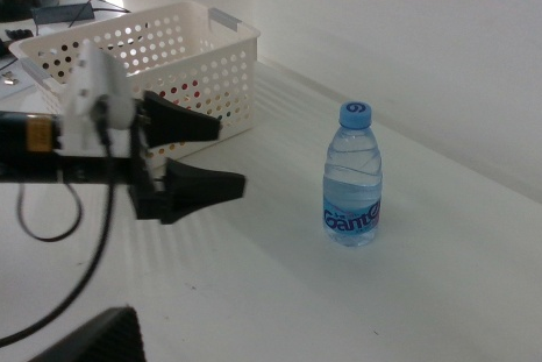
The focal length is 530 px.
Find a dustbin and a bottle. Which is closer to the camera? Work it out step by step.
Dustbin: pixel (180, 47), depth ≈ 84.4 cm
Bottle: pixel (354, 178), depth ≈ 54.2 cm
Comparison: 54.2 < 84.4
Answer: bottle
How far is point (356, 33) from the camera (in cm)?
84.3
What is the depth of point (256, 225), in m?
0.63
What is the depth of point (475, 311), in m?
0.55
